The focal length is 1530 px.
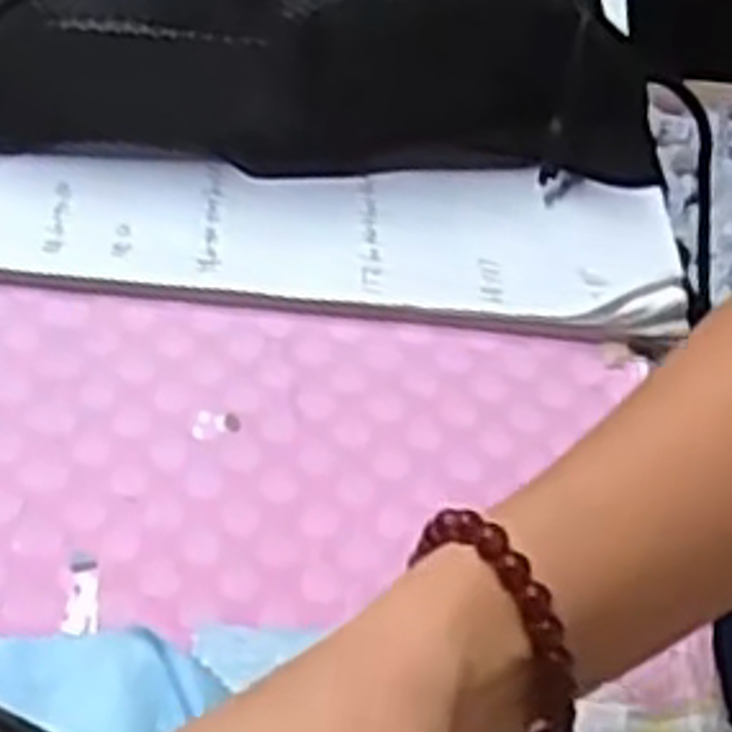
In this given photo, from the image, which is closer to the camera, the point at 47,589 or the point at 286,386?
the point at 47,589

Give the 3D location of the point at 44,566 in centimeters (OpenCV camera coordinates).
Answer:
(-9.6, 6.0, 46.1)

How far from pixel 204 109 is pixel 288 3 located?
5.3 cm

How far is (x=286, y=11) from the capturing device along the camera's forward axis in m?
0.537

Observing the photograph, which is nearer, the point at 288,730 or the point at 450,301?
the point at 288,730

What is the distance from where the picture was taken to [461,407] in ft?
1.701

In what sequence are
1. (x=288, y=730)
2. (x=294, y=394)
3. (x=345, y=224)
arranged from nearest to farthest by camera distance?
1. (x=288, y=730)
2. (x=294, y=394)
3. (x=345, y=224)

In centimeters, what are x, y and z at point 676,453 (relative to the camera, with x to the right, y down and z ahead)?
(7.2, 2.0, 36.1)

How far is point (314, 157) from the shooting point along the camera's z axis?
1.886 ft

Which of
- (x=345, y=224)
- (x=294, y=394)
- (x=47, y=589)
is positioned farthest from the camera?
(x=345, y=224)

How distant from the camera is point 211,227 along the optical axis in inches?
21.86

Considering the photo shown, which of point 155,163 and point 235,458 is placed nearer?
point 235,458

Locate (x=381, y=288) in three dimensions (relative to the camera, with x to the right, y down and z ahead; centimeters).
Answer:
(0.5, -2.7, 53.9)

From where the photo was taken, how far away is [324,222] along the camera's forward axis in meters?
0.566

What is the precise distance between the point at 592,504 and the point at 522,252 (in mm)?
217

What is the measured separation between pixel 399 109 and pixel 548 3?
67mm

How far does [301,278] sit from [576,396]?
10.3cm

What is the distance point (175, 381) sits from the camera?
0.512m

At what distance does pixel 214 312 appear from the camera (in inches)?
20.88

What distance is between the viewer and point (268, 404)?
0.507m

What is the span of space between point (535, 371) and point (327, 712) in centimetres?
23.5

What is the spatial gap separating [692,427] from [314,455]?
0.532ft

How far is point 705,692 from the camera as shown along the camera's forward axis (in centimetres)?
45.6
